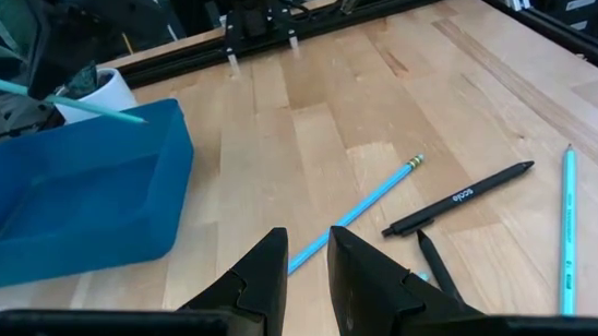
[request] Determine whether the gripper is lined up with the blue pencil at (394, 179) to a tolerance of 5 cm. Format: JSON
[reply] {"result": false}
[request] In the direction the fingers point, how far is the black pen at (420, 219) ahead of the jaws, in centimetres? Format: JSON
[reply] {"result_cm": 16.1}
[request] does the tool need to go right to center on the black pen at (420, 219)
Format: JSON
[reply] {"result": true}
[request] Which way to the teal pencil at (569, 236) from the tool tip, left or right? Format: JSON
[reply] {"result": "right"}
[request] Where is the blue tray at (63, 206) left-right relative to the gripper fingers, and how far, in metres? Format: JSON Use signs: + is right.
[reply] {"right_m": -0.271}
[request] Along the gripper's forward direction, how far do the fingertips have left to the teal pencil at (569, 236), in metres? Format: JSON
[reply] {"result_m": 0.125}
